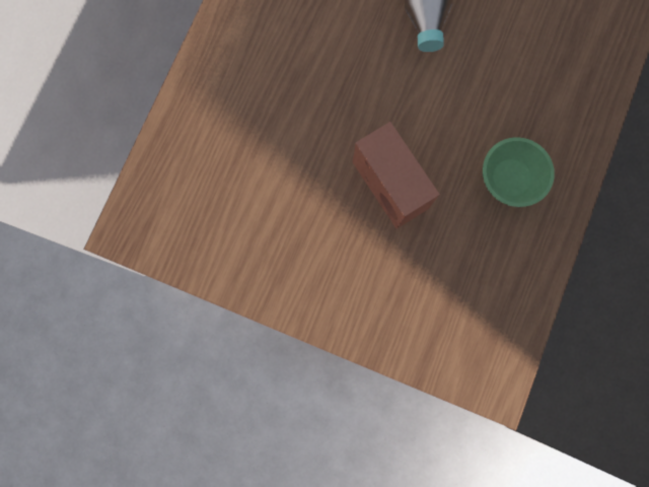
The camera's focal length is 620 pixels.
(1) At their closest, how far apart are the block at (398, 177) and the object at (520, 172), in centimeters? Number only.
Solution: 6.5
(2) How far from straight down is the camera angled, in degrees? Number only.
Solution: 9
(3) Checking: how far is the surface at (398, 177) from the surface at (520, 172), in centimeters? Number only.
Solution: 16.9
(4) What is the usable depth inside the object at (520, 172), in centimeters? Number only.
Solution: 2.4
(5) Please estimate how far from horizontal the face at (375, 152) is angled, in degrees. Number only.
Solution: 0
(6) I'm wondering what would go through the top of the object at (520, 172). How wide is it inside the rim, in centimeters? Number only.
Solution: 7.3
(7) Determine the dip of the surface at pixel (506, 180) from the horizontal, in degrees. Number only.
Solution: 0
